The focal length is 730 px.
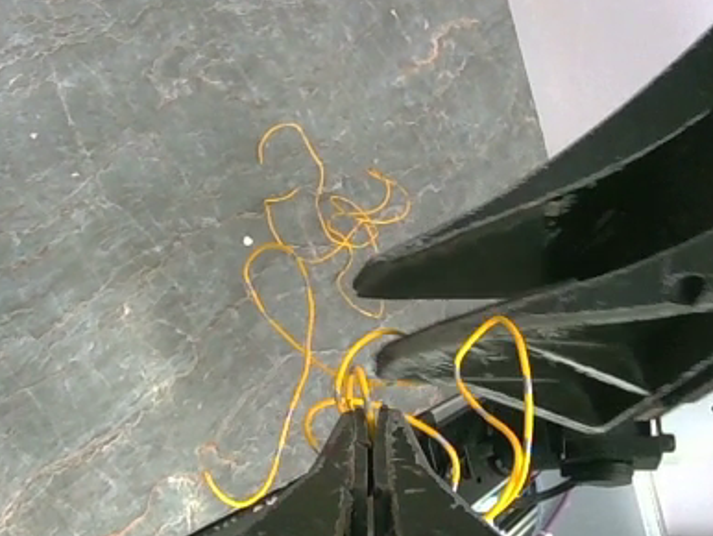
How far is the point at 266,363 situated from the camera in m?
0.443

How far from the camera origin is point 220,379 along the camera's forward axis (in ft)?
1.363

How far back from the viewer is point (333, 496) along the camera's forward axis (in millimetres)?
98

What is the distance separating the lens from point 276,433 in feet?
1.429

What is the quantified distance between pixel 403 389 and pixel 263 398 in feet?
0.450

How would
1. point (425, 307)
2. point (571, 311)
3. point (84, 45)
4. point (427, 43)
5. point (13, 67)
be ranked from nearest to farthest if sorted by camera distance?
point (571, 311)
point (13, 67)
point (84, 45)
point (425, 307)
point (427, 43)

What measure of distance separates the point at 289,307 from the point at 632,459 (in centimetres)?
25.8

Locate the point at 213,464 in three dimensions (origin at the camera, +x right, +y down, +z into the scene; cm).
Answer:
(-8.0, 11.0, 39.7)

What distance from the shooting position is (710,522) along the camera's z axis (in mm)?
791

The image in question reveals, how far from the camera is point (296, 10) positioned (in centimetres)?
54.0

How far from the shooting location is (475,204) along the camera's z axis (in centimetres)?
67.0

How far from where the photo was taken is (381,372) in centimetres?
19.2

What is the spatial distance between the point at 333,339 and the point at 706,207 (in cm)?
32.3

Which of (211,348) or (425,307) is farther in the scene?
(425,307)

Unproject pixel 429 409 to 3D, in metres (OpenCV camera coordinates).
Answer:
(0.057, 0.110, 0.554)

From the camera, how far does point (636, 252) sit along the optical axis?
0.695 feet

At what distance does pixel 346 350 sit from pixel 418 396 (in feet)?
0.272

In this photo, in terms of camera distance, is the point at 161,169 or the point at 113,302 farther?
the point at 161,169

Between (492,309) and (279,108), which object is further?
(279,108)

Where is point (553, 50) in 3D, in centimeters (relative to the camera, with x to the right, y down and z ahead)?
(22.0, -24.1, 82.7)

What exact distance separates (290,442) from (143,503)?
0.349ft

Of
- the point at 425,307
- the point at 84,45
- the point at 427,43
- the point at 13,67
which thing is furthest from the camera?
the point at 427,43

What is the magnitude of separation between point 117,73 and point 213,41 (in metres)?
0.081
